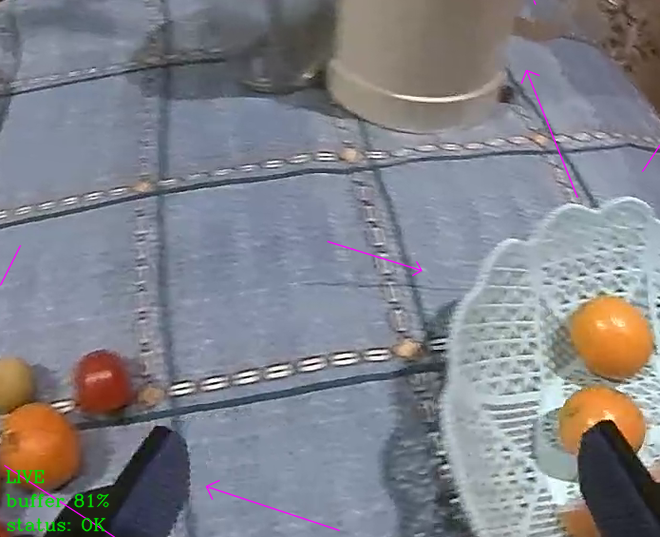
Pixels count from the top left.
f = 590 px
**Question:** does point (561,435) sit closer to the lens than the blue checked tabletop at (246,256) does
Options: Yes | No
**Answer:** Yes

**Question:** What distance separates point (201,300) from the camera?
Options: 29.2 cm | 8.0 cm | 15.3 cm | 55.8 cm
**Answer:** 29.2 cm

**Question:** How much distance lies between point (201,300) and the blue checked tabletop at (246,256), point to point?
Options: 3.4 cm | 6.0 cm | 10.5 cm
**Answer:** 3.4 cm

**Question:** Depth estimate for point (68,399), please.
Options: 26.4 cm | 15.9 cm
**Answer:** 26.4 cm

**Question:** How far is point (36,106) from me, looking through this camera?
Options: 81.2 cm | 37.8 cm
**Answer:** 37.8 cm

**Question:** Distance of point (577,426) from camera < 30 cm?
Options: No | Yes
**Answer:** Yes

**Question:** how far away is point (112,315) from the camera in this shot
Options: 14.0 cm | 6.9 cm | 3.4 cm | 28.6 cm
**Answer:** 28.6 cm

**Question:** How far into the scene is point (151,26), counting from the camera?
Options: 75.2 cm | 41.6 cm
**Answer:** 41.6 cm

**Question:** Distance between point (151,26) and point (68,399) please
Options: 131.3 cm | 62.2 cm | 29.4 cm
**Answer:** 29.4 cm

